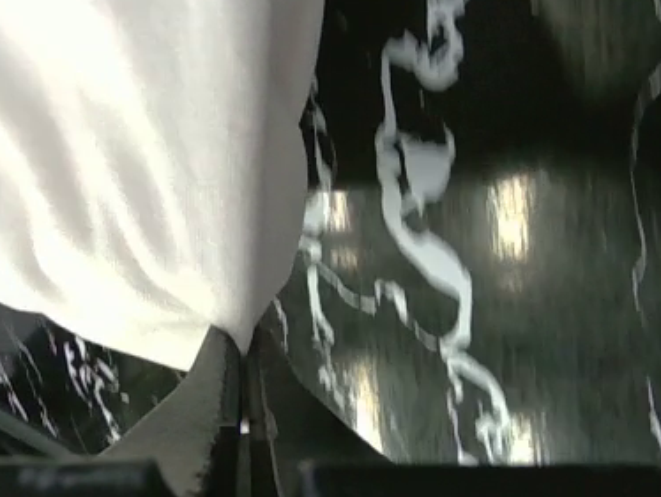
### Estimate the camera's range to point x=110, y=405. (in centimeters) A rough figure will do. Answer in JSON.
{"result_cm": 36}

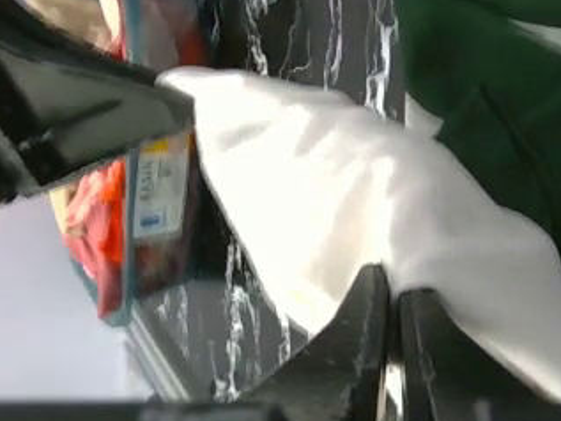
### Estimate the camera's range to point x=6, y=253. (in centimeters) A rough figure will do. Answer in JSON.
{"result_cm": 88}

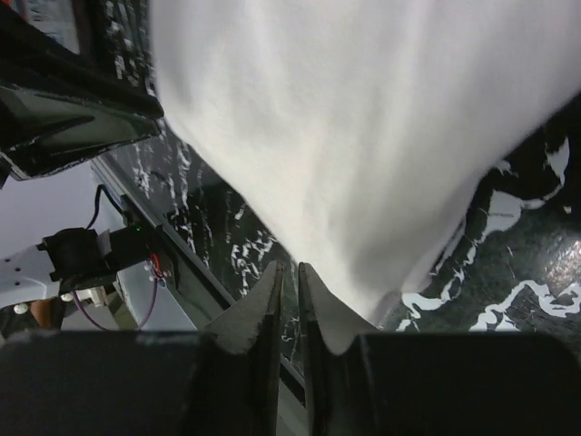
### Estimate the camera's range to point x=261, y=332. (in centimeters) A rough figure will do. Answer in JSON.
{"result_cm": 8}

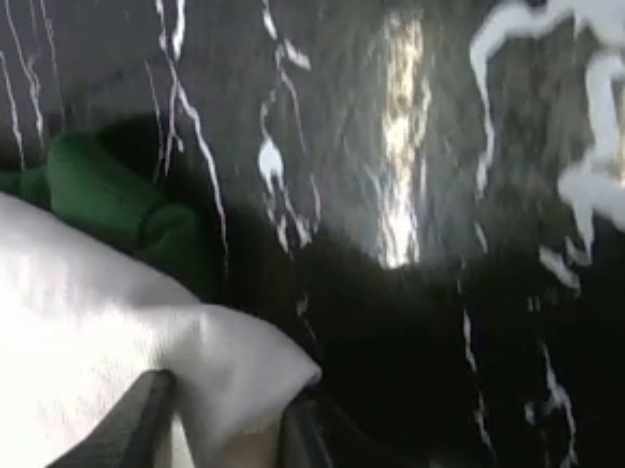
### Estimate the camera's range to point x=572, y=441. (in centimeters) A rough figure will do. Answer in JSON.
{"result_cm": 11}

